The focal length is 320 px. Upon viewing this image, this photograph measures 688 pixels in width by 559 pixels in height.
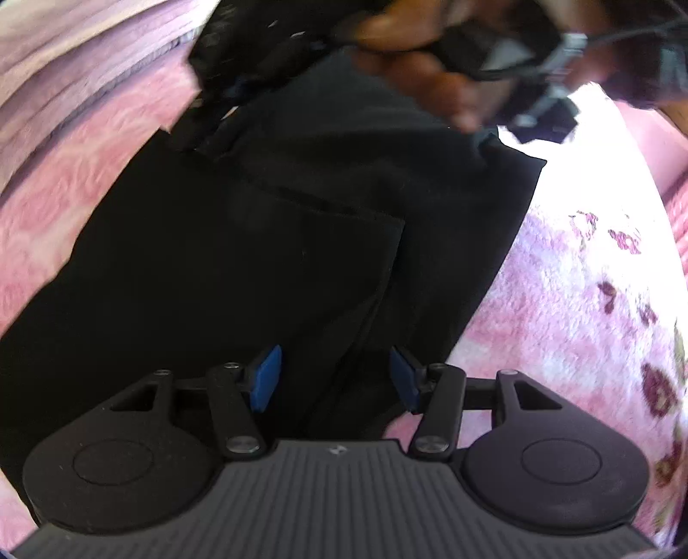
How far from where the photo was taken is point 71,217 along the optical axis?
0.21m

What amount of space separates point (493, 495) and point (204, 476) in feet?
0.18

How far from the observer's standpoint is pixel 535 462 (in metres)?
0.05

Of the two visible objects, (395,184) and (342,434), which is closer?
(342,434)

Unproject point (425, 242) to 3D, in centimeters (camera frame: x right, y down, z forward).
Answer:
(5.0, -2.5, 18.6)

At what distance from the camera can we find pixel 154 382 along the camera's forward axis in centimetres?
8.5

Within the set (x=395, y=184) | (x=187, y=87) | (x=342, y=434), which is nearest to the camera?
(x=342, y=434)

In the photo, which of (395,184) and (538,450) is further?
(395,184)

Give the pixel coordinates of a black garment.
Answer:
(258,258)

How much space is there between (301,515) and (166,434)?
0.122 feet

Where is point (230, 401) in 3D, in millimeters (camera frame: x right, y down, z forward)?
(-31, 33, 82)

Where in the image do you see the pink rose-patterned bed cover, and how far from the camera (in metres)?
(86,185), 0.233 metres

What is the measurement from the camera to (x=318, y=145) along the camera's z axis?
209mm

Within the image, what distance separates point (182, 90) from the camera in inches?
12.09

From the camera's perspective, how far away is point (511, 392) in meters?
0.08

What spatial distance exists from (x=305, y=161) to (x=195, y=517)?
208 mm

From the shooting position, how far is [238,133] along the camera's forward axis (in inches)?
8.93

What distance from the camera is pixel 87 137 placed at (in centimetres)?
27.3

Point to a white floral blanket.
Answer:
[581, 301]

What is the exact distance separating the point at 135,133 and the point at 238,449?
1.161 ft
